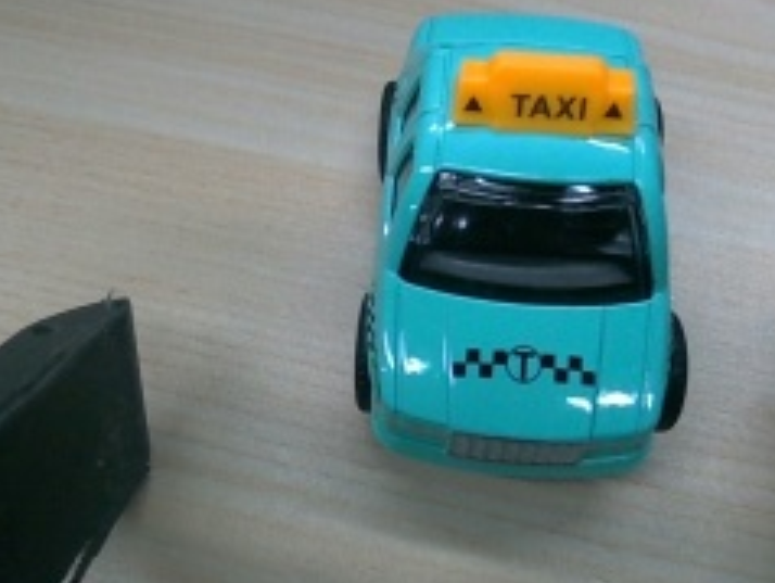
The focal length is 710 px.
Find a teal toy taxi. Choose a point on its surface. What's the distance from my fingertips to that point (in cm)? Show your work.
Where the fingertips would meet: at (478, 317), depth ≈ 11.2 cm
Teal toy taxi: at (522, 346), depth ≈ 8.0 cm
Ahead = object depth - fingertip depth = 8.0 - 11.2 = -3.2 cm
Right of the fingertips ≈ 0.2 cm
Down from the fingertips ≈ 0.1 cm
Distance = sqrt(ahead^2 + right^2 + down^2) = sqrt((-3.2)^2 + 0.2^2 + 0.1^2) = 3.2 cm
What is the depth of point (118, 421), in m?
0.076
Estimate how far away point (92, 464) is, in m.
0.070
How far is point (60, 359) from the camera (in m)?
0.065
